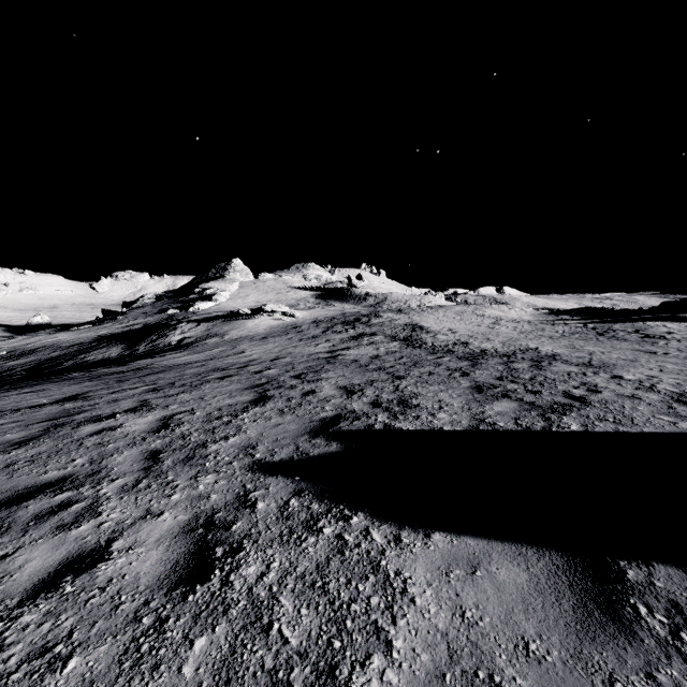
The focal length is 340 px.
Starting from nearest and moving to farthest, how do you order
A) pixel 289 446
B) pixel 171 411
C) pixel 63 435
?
pixel 289 446 → pixel 63 435 → pixel 171 411

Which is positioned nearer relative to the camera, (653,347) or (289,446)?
(289,446)

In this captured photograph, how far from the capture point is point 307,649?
2.06m

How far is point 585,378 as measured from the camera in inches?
356

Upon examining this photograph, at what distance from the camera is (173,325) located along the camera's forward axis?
112 ft

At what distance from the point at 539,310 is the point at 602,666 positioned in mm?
46295

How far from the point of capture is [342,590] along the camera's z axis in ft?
8.13

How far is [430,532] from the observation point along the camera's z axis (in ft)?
10.0

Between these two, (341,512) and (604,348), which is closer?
(341,512)

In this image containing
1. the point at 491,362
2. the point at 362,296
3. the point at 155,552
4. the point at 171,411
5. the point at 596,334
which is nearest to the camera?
the point at 155,552

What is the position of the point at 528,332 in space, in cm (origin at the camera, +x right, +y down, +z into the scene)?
(1349, -82, 2503)

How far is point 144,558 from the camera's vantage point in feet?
9.57

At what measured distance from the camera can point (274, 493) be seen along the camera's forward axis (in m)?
3.87

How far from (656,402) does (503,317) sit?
3147 cm

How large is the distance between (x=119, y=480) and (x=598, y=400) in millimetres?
8324

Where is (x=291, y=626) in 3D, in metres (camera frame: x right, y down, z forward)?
(-0.34, 1.83, 2.22)

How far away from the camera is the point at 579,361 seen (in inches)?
497

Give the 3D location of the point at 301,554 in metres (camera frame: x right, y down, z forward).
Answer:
(-0.35, 1.76, 2.87)

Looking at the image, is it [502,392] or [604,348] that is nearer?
[502,392]

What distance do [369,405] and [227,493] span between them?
3.81 m

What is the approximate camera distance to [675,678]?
181cm

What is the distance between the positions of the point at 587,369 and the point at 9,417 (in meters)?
15.2

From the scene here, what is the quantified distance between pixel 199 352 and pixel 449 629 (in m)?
22.3
